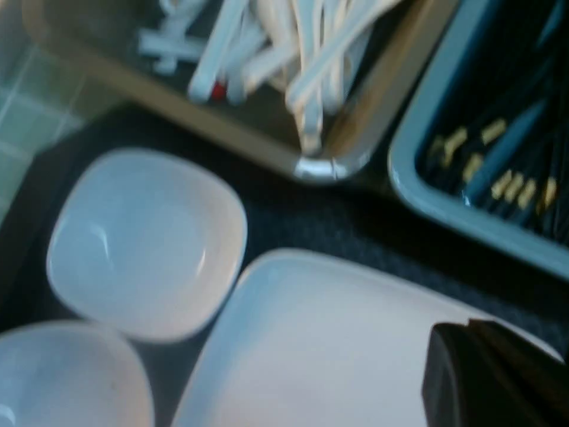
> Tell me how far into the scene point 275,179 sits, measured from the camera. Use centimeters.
I'd say 38.8 centimeters.
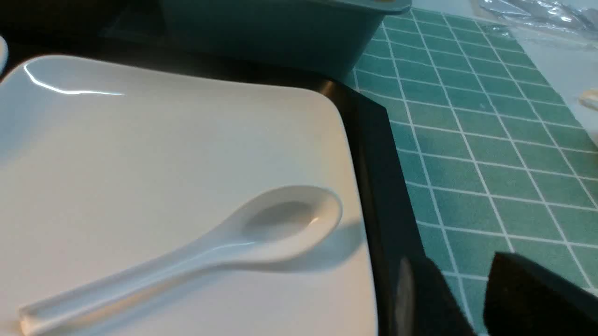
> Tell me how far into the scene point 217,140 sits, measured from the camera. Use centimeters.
I'd say 31.3 centimeters.
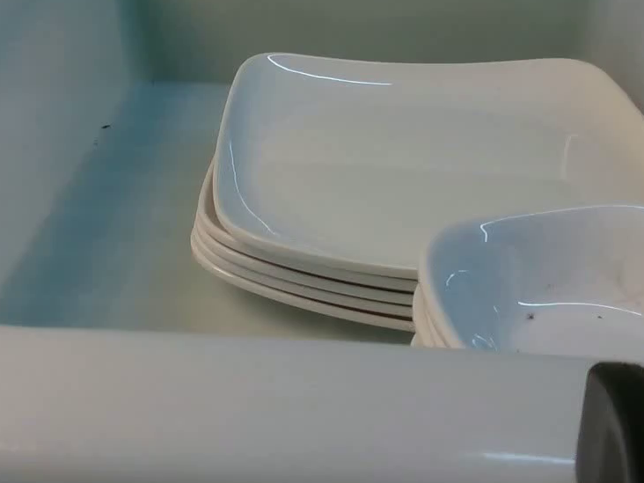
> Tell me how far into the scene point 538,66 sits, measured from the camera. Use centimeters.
I'd say 49.8 centimeters.
